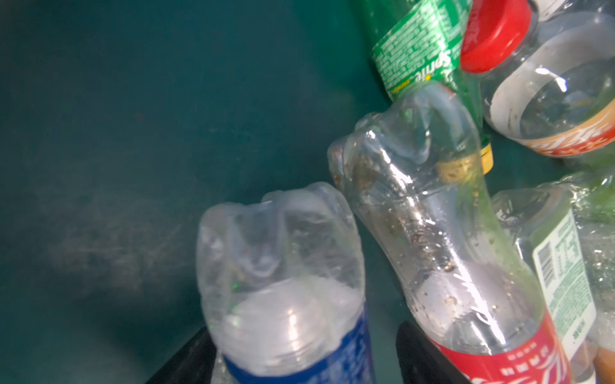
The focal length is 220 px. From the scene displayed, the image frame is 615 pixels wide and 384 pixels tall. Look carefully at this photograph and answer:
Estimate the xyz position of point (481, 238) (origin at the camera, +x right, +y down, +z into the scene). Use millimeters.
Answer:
(80, 14, 97)

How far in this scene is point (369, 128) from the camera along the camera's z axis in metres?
0.088

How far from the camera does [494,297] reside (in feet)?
0.322

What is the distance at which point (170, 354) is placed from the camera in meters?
0.101

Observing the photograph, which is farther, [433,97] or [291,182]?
[291,182]

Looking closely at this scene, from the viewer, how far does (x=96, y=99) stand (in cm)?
8.8

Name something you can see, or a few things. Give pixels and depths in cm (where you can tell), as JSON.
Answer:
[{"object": "red label", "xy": [512, 364], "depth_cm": 10.1}, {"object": "blue label", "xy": [315, 369]}]

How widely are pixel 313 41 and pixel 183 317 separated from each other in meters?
0.149

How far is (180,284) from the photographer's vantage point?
10.1cm

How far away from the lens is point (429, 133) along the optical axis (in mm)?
82

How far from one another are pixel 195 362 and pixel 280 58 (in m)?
0.132

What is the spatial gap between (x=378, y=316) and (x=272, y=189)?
0.105 meters

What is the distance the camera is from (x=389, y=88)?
119mm

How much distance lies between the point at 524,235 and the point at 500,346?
0.071m

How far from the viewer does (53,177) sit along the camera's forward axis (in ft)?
0.276

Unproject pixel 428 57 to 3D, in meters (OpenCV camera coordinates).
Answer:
(0.057, -0.064, 0.099)

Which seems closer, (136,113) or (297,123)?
(136,113)

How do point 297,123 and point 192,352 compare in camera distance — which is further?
point 297,123
